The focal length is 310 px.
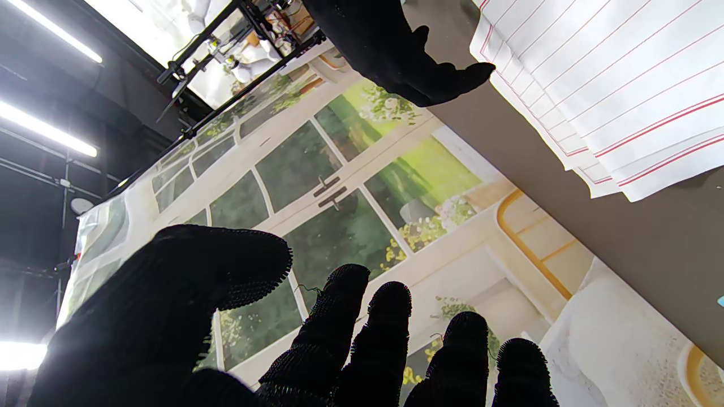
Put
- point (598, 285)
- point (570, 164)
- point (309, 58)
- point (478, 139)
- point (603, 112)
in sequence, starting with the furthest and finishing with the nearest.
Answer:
point (309, 58) > point (478, 139) > point (598, 285) > point (570, 164) > point (603, 112)

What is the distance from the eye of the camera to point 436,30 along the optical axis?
404mm

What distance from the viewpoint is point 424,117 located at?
2.297 feet

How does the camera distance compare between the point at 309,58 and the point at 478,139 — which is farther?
the point at 309,58

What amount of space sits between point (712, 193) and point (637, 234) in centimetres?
12.7

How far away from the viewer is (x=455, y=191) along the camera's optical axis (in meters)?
0.568

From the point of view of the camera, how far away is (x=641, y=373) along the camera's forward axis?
0.364 meters

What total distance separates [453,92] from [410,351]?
13.83 inches

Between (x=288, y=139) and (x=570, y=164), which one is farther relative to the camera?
(x=288, y=139)

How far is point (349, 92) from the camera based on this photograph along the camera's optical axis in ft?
2.787

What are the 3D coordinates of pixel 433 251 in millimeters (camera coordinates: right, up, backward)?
(134, -60, -518)

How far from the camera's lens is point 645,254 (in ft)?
1.074

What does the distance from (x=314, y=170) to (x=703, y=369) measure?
2.277 feet

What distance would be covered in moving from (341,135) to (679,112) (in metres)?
0.641

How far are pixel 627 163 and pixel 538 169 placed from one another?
0.680ft

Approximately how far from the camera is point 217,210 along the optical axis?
0.795m

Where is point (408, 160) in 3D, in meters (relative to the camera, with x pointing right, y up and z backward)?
(0.114, 0.117, -0.648)

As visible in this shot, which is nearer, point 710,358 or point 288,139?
point 710,358

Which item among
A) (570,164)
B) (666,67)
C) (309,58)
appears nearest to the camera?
(666,67)

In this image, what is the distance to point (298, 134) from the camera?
2.738 ft

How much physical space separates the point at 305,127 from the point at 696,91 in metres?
0.765

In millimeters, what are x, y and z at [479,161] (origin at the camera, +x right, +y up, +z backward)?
(238, 102, -585)

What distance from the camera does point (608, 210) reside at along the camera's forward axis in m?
0.334
